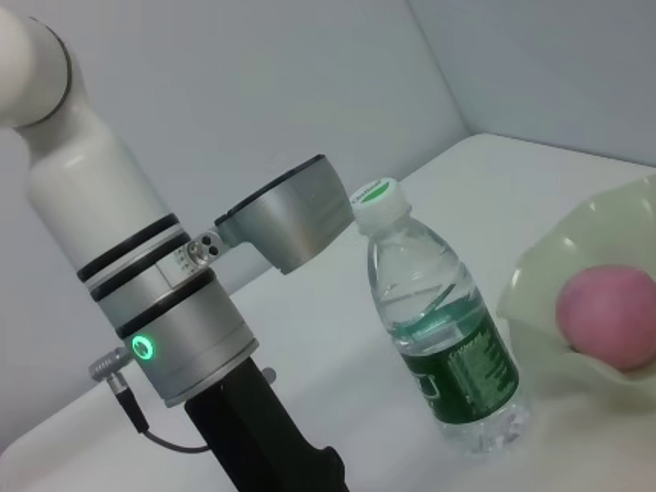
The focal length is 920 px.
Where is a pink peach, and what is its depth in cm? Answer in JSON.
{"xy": [610, 313], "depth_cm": 54.0}
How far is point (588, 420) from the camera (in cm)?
54.9
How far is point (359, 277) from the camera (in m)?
0.85
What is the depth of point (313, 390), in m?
0.72
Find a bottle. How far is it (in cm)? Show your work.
Location: (446, 343)
Edges: (369, 183), (501, 448)
Span in the image = sqrt((501 - 369)^2 + (448 - 183)^2) = 296 px
Actual span ≈ 18.1 cm
Depth = focal length * actual span / span in the image = 920 * 18.1 / 296 = 56.3 cm
